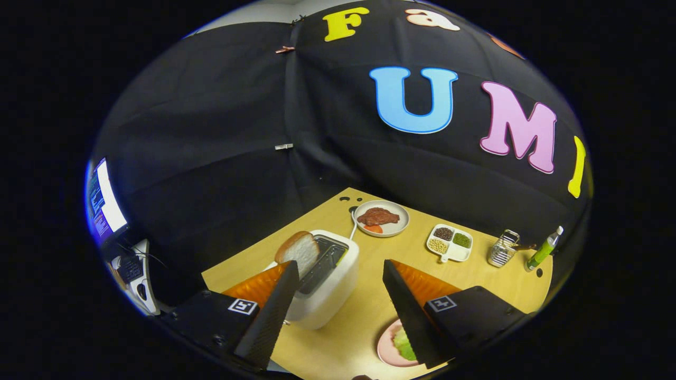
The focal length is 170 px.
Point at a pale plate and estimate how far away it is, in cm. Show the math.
Location: (396, 227)
Edges: (352, 215), (409, 222)
Size in the image = sqrt((409 - 352)^2 + (222 - 215)^2) = 57 px
Real size ≈ 21.1 cm
Depth = focal length * real size / size in the image = 170 * 21.1 / 57 = 62.9 cm
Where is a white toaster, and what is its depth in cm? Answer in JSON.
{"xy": [330, 298], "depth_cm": 22.8}
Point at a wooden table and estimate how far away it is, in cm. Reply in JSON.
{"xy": [475, 279], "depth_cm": 33.1}
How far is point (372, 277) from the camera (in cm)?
40.5
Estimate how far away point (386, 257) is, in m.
0.468
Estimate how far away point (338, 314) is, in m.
0.305
